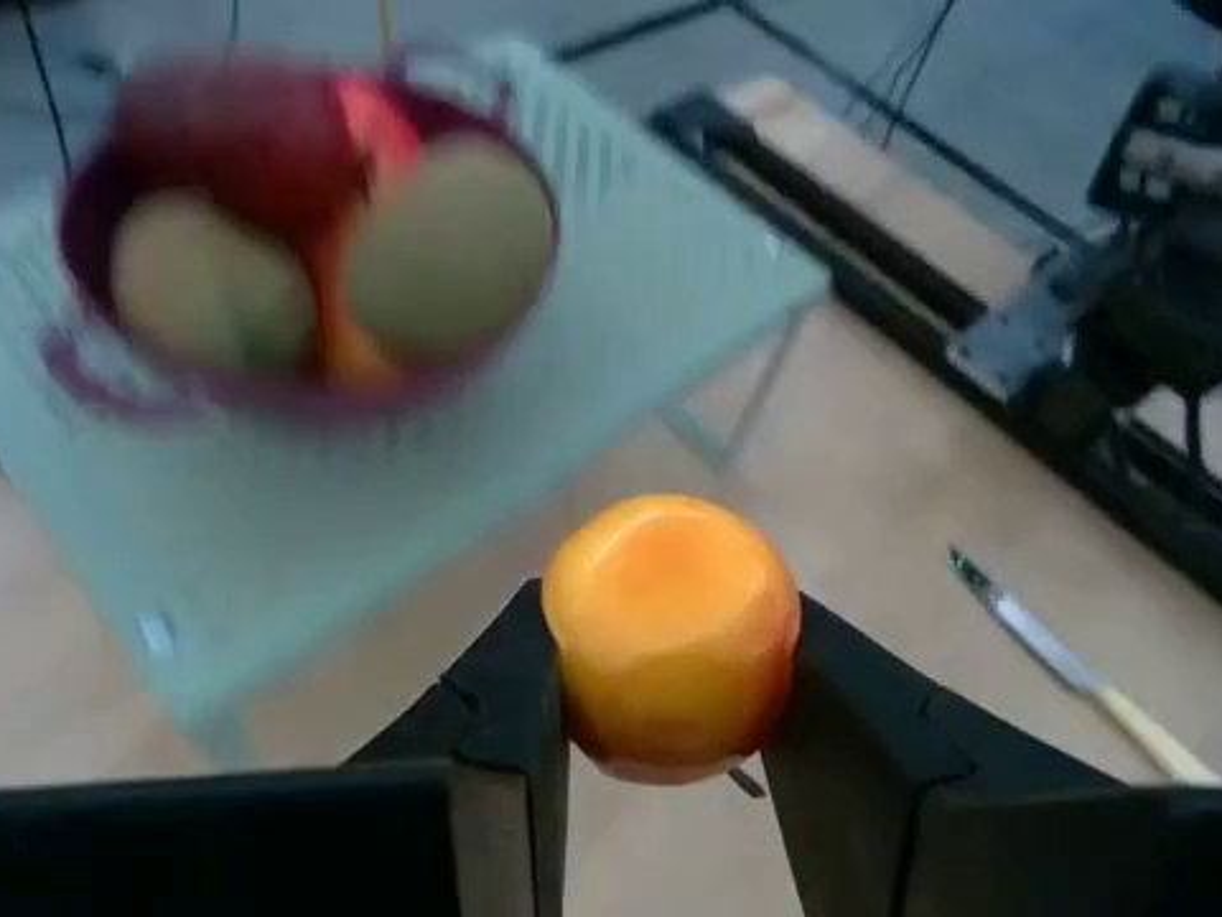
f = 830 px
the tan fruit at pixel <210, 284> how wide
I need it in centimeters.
About 4.0 cm
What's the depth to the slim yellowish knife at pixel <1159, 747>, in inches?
About 17.1 in
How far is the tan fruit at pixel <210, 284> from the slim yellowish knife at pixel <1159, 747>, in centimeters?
About 50.0 cm
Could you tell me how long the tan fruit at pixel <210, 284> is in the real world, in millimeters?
About 60 mm
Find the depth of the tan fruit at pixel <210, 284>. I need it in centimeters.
About 22.1 cm
